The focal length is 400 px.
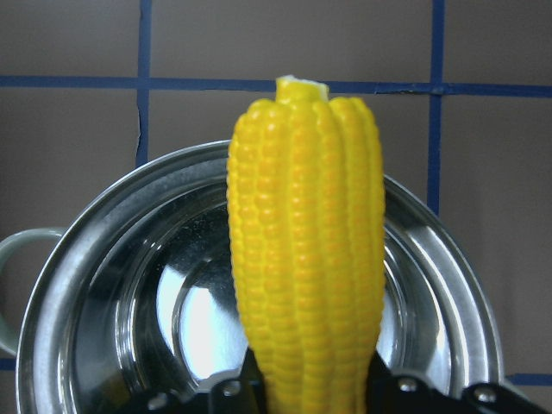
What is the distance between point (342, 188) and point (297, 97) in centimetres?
3.1

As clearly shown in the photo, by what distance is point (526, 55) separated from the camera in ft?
1.082

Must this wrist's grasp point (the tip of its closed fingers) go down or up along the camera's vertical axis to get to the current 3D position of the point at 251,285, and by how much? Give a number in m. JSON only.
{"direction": "up", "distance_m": 0.034}

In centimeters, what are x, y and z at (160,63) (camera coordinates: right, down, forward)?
(-9.7, -12.1, 33.4)

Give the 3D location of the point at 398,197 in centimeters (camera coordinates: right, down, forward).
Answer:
(6.0, -0.5, 20.0)

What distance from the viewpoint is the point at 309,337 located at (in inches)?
4.74

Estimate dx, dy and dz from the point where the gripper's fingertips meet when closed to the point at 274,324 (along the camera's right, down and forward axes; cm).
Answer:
(-1.3, -2.2, -3.7)

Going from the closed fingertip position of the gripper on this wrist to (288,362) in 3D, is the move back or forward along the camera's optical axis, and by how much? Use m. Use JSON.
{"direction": "back", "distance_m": 0.036}

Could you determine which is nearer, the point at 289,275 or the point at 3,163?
the point at 289,275

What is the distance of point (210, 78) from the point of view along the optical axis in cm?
33.3

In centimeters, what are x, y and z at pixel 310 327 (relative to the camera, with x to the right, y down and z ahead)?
(1.0, 3.6, 12.0)

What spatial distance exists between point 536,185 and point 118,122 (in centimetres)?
34.9

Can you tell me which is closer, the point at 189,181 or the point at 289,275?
the point at 289,275

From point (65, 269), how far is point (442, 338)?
200 millimetres

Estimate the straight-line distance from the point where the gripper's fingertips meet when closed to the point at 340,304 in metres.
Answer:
0.050

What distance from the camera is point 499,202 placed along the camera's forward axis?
0.329m

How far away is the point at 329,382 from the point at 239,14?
30.4 cm

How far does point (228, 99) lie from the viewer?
332mm

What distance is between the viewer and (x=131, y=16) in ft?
1.096

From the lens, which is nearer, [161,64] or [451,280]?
[451,280]

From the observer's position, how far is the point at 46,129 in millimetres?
334

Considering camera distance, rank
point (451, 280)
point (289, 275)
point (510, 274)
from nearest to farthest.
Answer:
point (289, 275), point (451, 280), point (510, 274)

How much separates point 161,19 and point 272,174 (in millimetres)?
279

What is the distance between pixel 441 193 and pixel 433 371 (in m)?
0.155

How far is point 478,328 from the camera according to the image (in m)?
0.198

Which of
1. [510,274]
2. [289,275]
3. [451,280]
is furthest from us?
[510,274]

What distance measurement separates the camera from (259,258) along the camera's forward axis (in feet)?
0.401
